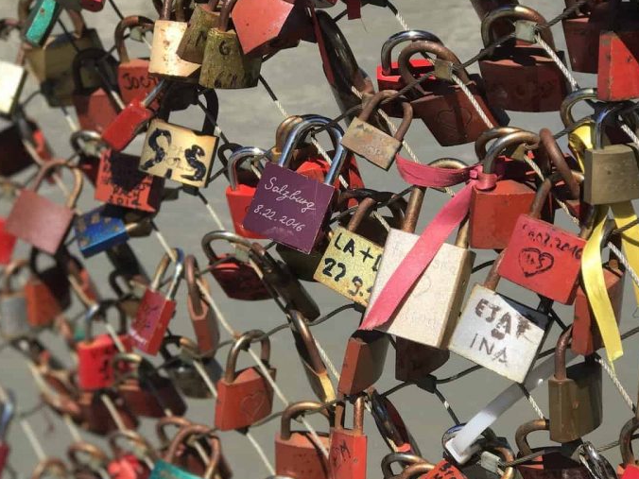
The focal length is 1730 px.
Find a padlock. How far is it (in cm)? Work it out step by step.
Pixel: (432, 285)
Edges: (421, 187), (428, 346)
Span in pixels = sqrt((428 - 421)**2 + (346 - 187)**2) = 159 px
Real span ~ 7.5 cm
Distance = focal length * real span / span in pixels = 1730 * 7.5 / 159 = 81.6 cm
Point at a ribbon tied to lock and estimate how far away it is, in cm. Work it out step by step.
Pixel: (431, 231)
Edges: (372, 328), (463, 167)
Span in pixels = sqrt((463 - 372)**2 + (328 - 167)**2) = 185 px
Real span ~ 8.6 cm
Distance = focal length * real span / span in pixels = 1730 * 8.6 / 185 = 80.4 cm
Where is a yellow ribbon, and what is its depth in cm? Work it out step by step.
Pixel: (596, 263)
Edges: (589, 125), (623, 353)
Span in pixels = sqrt((623 - 589)**2 + (353 - 125)**2) = 231 px
Real span ~ 10.5 cm
Distance = focal length * real span / span in pixels = 1730 * 10.5 / 231 = 78.6 cm
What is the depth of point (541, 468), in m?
0.849
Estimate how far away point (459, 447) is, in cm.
84.7
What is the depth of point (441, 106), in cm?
84.3
